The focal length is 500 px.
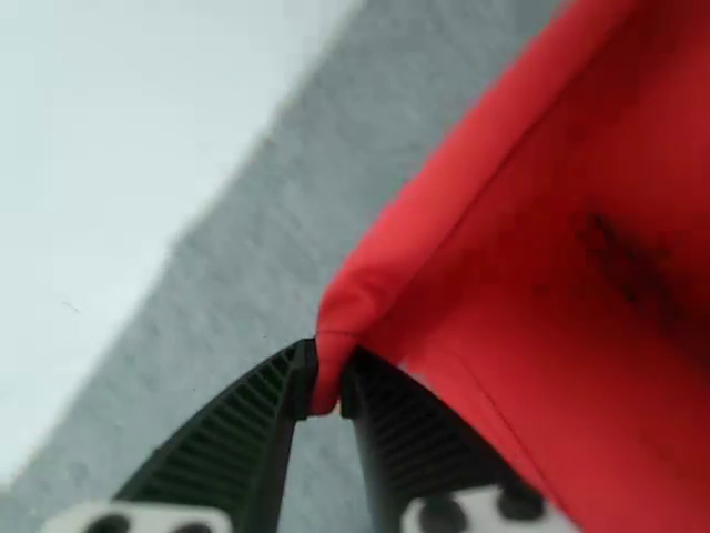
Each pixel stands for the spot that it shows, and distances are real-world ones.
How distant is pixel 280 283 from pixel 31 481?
0.29 m

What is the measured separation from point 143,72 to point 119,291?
5.97 inches

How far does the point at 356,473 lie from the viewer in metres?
0.23

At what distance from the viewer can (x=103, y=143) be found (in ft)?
0.89

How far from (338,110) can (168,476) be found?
222mm

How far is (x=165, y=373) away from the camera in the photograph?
0.32 metres

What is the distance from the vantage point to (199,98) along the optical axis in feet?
0.92

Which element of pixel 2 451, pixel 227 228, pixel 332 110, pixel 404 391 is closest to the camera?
pixel 404 391

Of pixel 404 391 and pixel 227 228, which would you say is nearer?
pixel 404 391

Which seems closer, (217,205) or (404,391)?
(404,391)

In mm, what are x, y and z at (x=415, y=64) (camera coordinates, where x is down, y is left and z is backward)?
(-99, -30, -245)

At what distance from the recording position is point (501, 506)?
74mm

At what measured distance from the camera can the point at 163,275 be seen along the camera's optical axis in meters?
0.33

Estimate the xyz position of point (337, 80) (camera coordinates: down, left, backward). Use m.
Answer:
(-0.102, 0.008, -0.274)

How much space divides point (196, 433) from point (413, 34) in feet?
0.72

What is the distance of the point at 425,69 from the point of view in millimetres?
241

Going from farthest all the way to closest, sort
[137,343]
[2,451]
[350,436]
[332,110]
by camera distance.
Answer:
[2,451]
[137,343]
[332,110]
[350,436]

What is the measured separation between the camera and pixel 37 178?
26.4 cm

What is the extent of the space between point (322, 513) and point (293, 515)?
1.8cm

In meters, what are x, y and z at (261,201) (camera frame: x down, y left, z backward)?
(-0.039, 0.054, -0.292)

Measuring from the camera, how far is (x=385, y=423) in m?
0.10

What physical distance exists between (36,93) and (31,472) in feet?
1.01

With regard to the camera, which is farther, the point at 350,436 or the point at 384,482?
the point at 350,436
